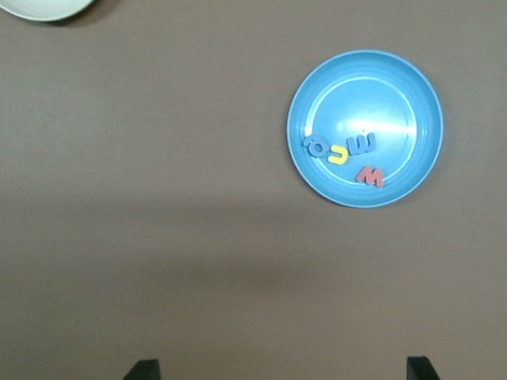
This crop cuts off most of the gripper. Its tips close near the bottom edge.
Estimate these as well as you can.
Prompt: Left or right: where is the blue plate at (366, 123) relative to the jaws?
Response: right

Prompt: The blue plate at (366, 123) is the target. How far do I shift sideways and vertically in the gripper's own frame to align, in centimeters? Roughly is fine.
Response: right: 9 cm, then up: 13 cm

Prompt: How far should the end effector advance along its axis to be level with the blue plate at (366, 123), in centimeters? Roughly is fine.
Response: ~40 cm

